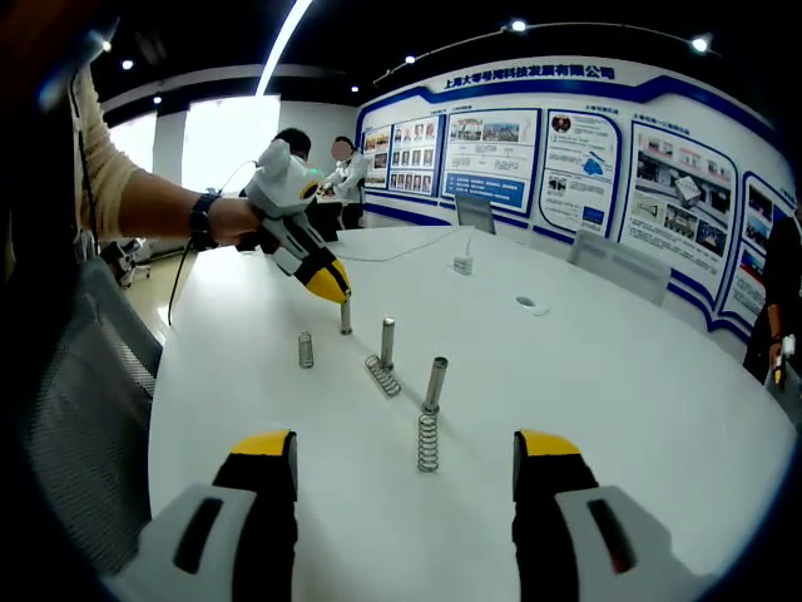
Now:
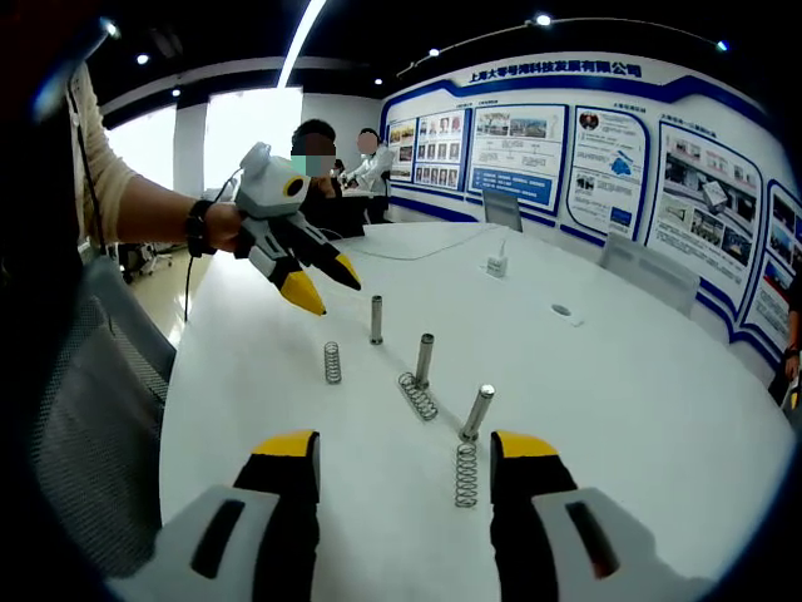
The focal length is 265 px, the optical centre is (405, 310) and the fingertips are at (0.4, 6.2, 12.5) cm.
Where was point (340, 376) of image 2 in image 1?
[313, 361]
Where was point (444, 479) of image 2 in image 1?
[407, 447]
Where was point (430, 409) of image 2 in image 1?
[394, 386]
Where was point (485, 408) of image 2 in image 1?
[441, 380]
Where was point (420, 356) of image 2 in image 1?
[383, 340]
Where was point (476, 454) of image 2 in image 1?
[438, 425]
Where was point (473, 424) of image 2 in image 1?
[432, 398]
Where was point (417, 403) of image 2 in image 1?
[382, 382]
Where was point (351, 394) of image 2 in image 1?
[323, 377]
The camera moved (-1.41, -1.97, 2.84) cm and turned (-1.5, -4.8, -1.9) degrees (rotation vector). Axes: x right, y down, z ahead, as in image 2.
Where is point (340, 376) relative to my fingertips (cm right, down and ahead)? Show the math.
In image 1: (313, 361)
Lens distortion: small
With the camera's turn undone = (313, 361) rotated by (1.5, 4.8, 1.9) degrees = (336, 350)
Shift in y = 350 - 376 = -26 px
Pixels from centre = 350 - 310 = 40 px
Depth = (focal length * move down - pixels from centre * move ahead) / shift = (265 * (-1.97) - 40 * 2.84) / (-26) = (-522.05 - 113.6) / (-26) = -635.65 / (-26) = 24.4 cm
Right of the camera ≈ -6.3 cm
Down from the camera ≈ 6.4 cm
From the fingertips = (right, down, depth) - fingertips = (-6.3, 6.4, 24.4) - (0.4, 6.2, 12.5) = (-6.7, 0.2, 11.9) cm
Between the fingers? no
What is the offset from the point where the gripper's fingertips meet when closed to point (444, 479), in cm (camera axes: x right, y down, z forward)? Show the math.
In image 1: (407, 447)
Lens distortion: too large to triangulate
Estimated depth ≈ 16.4 cm
Right of the camera ≈ 2.9 cm
Down from the camera ≈ 12.4 cm
From the fingertips = (right, down, depth) - fingertips = (2.9, 12.4, 16.4) - (0.4, 6.2, 12.5) = (2.5, 6.2, 3.9) cm
Between the fingers? no
